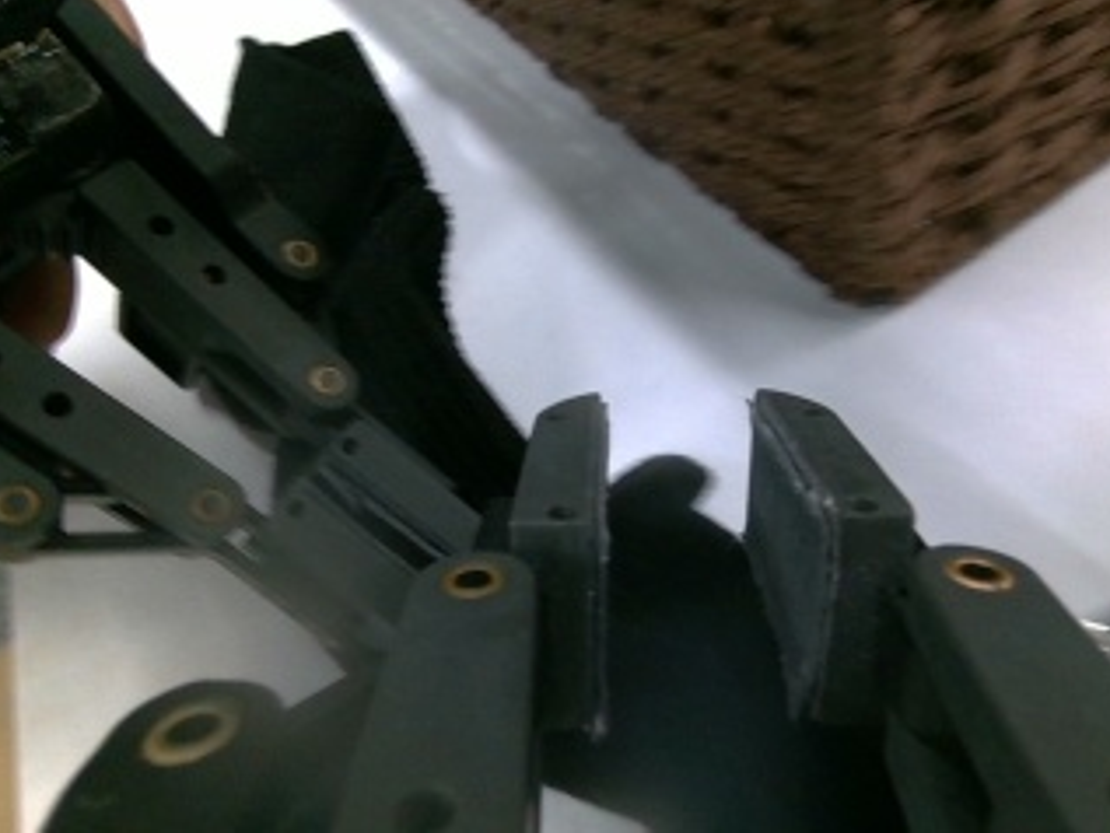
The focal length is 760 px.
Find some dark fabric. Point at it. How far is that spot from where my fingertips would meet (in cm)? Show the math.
Where the fingertips would meet: pixel (672, 456), depth ≈ 11.2 cm
Dark fabric: pixel (316, 131), depth ≈ 13.3 cm
Ahead = object depth − fingertip depth = 13.3 − 11.2 = 2.1 cm
Right of the fingertips ≈ -6.1 cm
Down from the fingertips ≈ -5.6 cm
Total distance = √(ahead² + right² + down²) = √(2.1² + (-6.1)² + (-5.6)²) = 8.5 cm
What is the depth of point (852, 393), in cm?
15.5
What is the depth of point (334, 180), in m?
0.133
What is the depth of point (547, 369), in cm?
17.8
